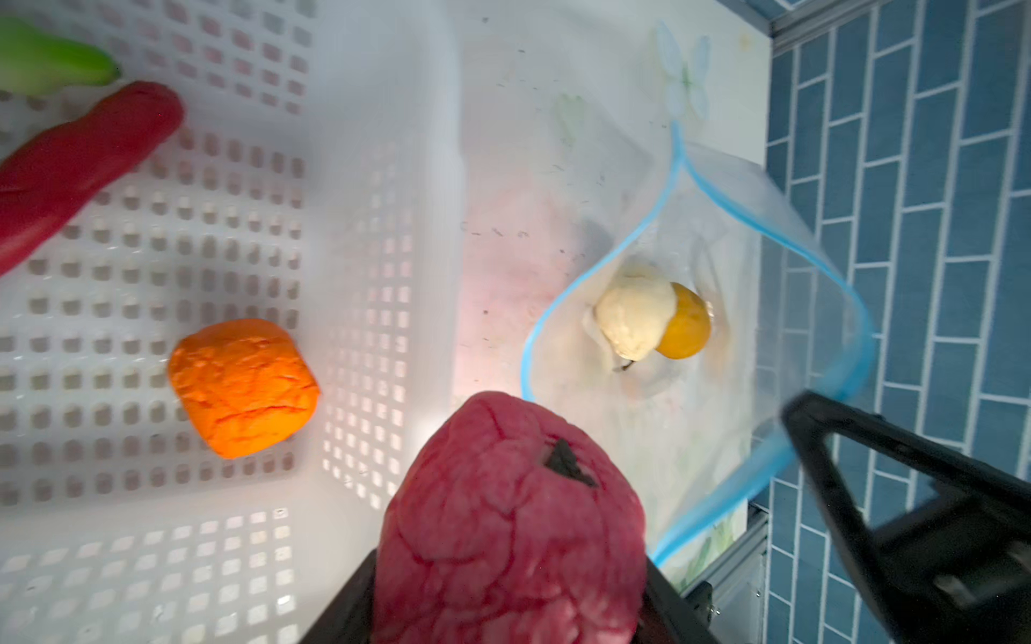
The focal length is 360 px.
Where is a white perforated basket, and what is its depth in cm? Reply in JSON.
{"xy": [288, 216], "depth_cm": 20.8}
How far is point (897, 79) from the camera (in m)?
0.460
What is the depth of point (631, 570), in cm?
6.9
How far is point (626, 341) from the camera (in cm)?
32.5
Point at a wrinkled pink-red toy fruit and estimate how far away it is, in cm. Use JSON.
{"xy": [510, 560], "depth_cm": 6.3}
